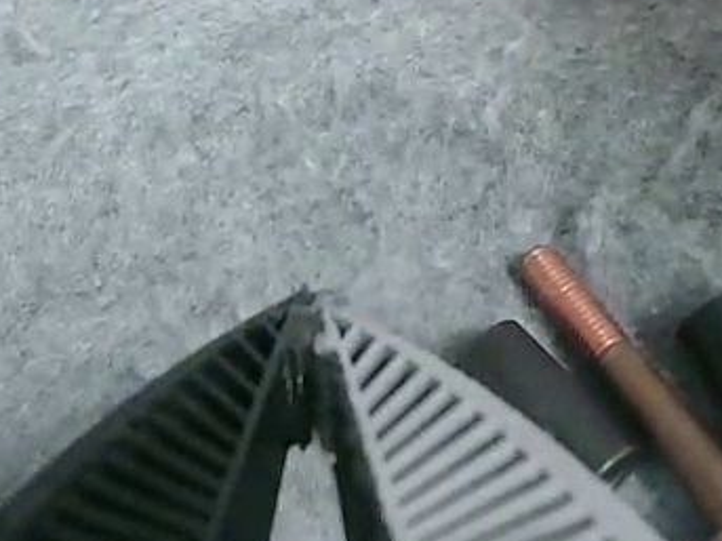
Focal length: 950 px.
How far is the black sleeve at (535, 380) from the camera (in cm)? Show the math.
Physical size ~ 3.6 cm
Edge pixels: (475, 334), (635, 457)
Apparent size = sqrt((635 - 475)**2 + (457 - 334)**2) = 202 px
Distance = focal length * physical size / apparent size = 950 * 3.6 / 202 = 16.9 cm
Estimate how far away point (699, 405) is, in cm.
17.7
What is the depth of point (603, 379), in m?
0.18
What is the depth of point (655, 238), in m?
0.20
